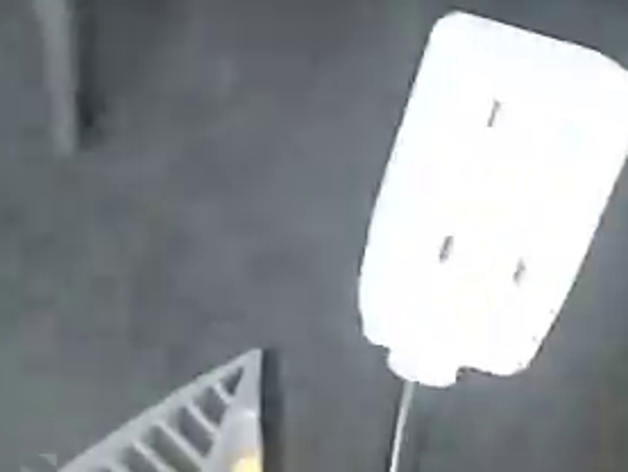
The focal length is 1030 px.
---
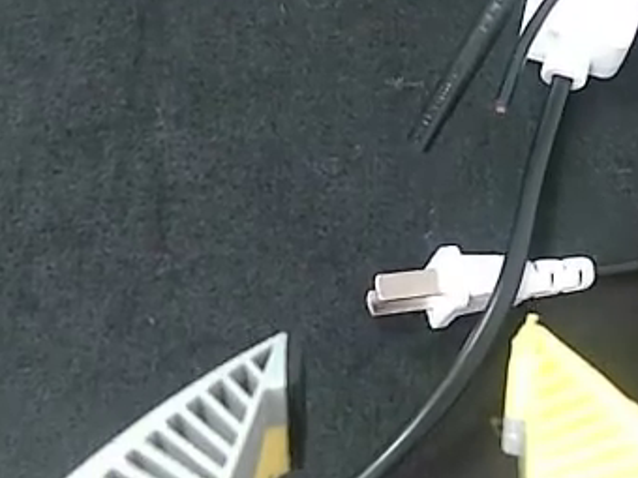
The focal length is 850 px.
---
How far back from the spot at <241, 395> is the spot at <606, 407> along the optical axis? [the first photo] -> 2.7 inches farther.
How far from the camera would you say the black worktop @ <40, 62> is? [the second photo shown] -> I'd estimate 9.2 inches.
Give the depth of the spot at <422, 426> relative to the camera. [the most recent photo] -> Roughly 7.5 inches from the viewpoint.
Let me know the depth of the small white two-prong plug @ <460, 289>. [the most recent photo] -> Depth: 7.5 inches.
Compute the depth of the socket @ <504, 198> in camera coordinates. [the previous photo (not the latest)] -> Around 5.5 inches.
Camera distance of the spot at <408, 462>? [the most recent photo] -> Close to 7.7 inches.
